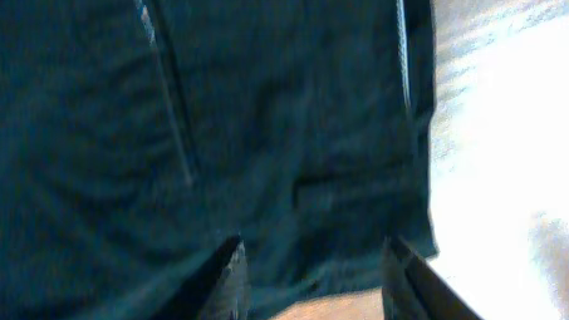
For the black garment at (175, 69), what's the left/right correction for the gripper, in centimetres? About 6.6 centimetres to the left.
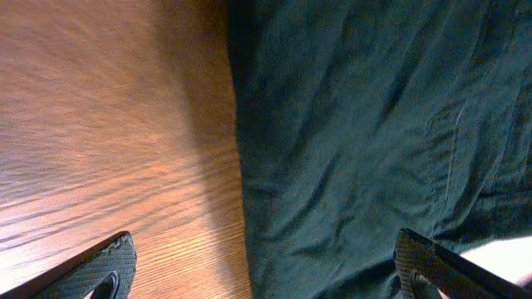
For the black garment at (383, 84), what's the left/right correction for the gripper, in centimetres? About 7.7 centimetres to the right.
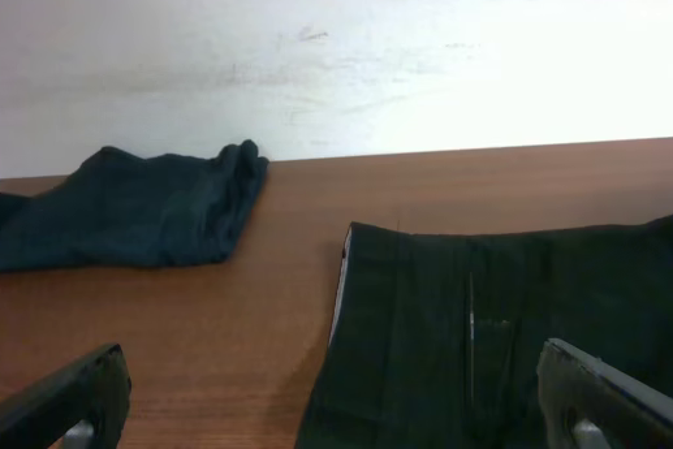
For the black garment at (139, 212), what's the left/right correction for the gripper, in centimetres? About 22.2 centimetres to the left.
